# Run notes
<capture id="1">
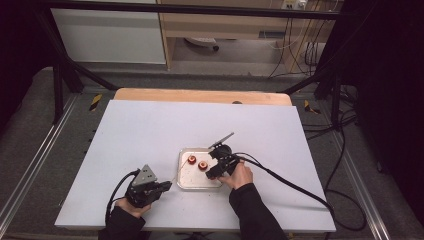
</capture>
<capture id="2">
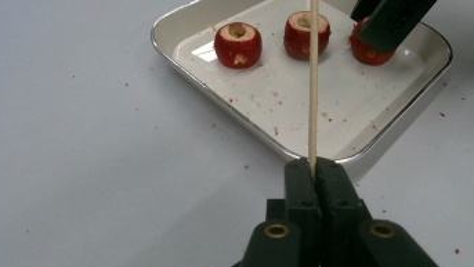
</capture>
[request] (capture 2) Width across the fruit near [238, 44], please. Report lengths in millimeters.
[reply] Close to 28 millimetres.
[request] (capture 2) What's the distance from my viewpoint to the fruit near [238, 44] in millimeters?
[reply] Depth: 175 millimetres.
